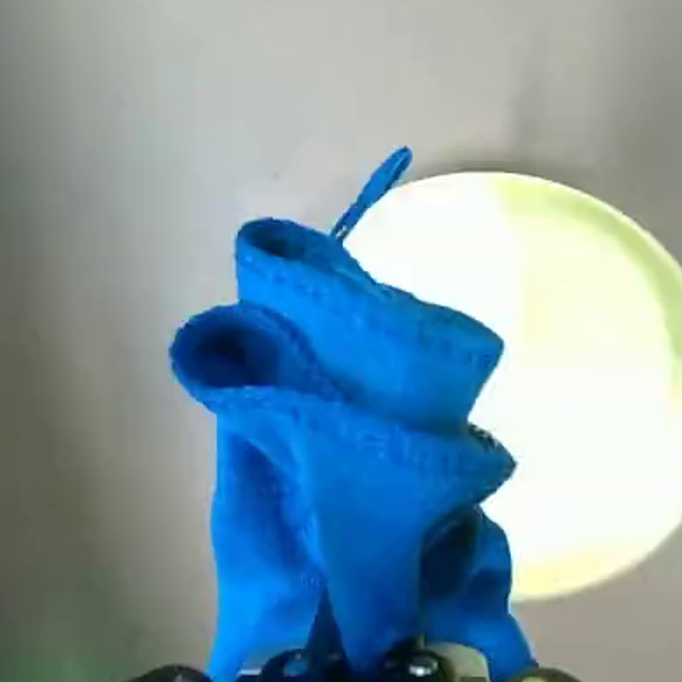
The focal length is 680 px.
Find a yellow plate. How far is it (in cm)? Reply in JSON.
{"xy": [605, 404], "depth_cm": 27.2}
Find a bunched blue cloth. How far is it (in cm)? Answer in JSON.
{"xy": [352, 457], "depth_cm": 11.8}
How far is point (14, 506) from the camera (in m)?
0.37
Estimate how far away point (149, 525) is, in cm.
35.3
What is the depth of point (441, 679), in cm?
10.4
